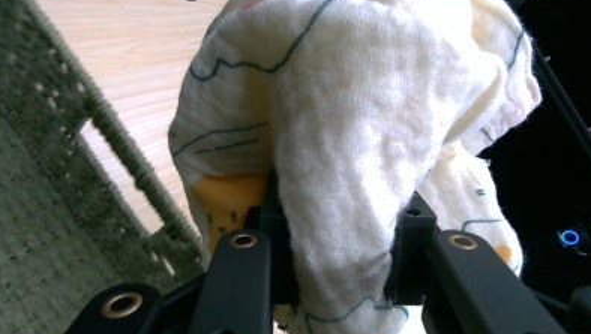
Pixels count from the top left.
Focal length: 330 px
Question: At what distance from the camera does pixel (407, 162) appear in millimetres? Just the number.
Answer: 74

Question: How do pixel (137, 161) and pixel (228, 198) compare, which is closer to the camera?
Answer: pixel (228, 198)

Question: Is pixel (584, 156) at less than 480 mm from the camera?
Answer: No

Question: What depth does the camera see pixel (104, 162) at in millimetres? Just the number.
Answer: 290

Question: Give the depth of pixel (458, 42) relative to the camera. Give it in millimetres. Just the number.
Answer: 73

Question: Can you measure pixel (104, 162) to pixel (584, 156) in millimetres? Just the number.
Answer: 1485

